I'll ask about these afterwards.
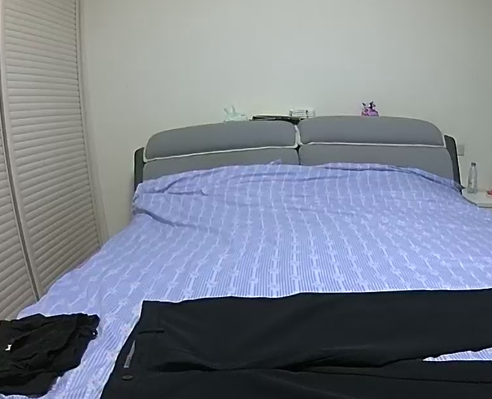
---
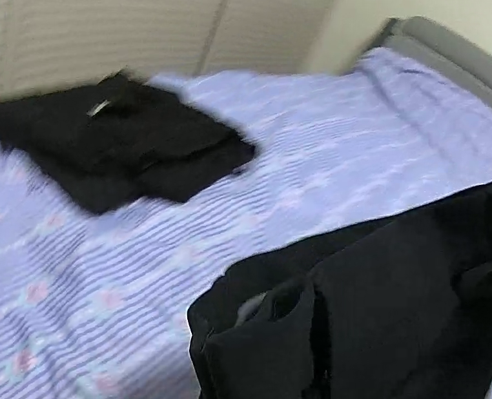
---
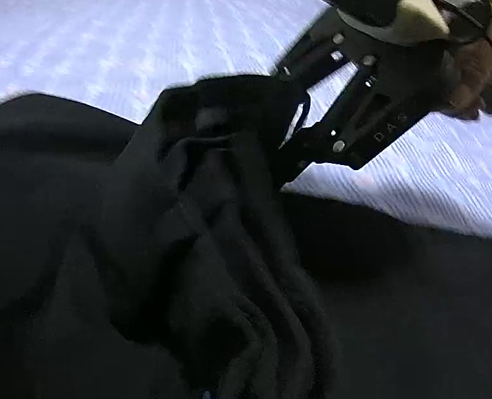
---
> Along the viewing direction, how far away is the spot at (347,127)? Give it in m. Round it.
0.2
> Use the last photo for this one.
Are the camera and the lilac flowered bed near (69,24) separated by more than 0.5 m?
Yes
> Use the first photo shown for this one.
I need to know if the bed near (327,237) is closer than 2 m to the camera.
Yes
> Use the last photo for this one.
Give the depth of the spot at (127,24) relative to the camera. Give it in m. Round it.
0.6
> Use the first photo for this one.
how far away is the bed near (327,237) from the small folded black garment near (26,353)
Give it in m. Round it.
0.9
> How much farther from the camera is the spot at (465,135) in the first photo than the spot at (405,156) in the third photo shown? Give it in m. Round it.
2.0
